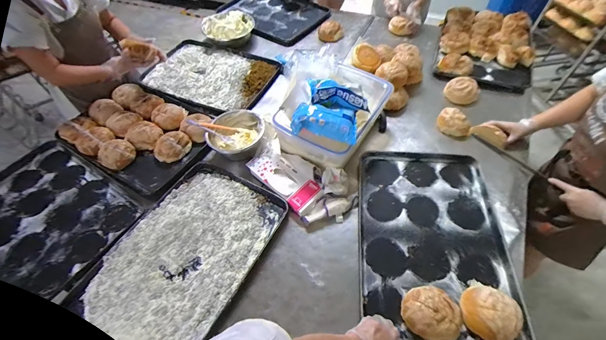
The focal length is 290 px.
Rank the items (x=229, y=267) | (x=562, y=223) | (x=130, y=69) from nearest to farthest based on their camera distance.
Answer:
(x=229, y=267), (x=562, y=223), (x=130, y=69)

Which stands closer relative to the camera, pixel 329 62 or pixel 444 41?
pixel 329 62

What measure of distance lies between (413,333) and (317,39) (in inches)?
51.60

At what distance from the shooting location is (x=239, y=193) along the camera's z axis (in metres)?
0.93

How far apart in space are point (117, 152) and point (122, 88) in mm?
350

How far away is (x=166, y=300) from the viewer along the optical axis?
0.75 metres

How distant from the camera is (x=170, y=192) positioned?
93.3 centimetres

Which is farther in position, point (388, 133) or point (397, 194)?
point (388, 133)

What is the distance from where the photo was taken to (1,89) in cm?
172.8

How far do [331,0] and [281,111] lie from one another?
133.1 centimetres

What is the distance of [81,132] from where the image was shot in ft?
3.48

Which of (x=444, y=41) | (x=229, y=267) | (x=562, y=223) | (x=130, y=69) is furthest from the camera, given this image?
(x=444, y=41)

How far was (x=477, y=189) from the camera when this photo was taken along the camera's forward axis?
2.979ft

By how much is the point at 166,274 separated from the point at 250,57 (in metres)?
1.00

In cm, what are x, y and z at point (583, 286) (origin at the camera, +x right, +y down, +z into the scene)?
(135.9, 56.6, 138.8)

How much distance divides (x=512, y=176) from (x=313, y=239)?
2.250 feet

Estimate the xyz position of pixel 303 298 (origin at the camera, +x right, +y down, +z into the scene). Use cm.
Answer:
(0.1, 34.2, 76.4)

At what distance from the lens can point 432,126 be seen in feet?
3.56

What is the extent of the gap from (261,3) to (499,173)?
1.57m

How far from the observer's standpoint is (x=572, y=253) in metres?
0.91

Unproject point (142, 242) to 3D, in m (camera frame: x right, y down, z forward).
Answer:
(-0.472, 0.214, 0.843)

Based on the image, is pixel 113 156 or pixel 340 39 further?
pixel 340 39

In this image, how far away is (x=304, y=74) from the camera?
1002 mm
